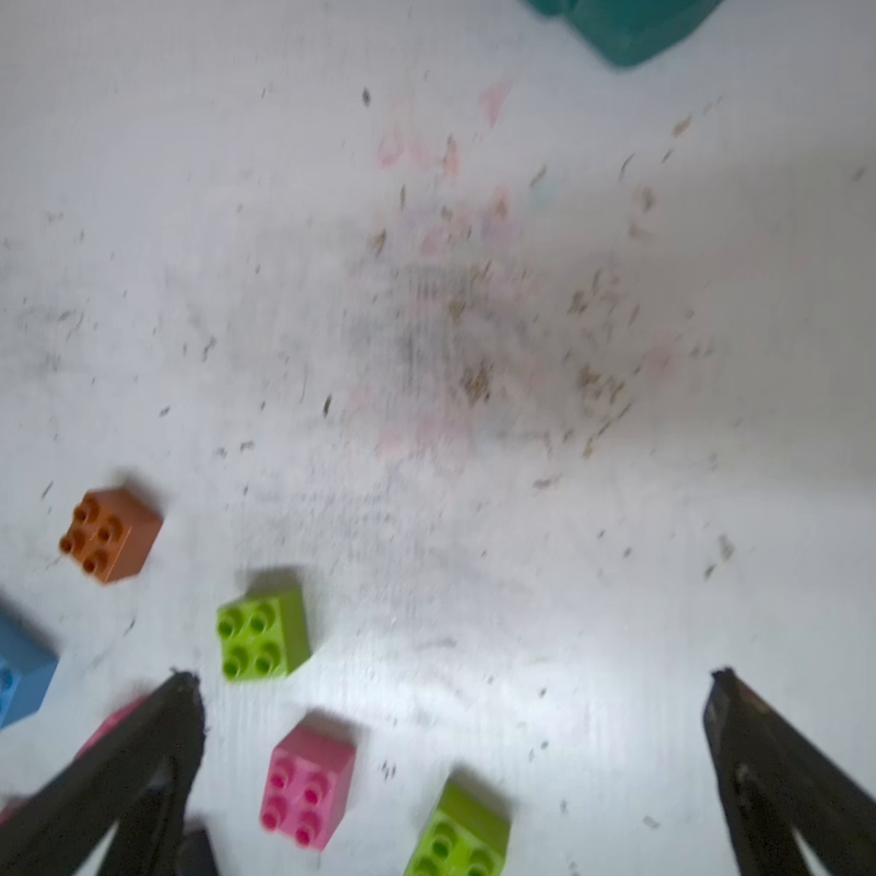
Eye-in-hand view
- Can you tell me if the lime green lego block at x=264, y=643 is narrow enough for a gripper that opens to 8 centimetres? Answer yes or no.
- Yes.
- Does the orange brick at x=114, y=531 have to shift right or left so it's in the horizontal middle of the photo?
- Right.
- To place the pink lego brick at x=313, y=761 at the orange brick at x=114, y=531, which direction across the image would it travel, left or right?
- Left.
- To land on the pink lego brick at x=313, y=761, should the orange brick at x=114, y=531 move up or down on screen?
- Down.
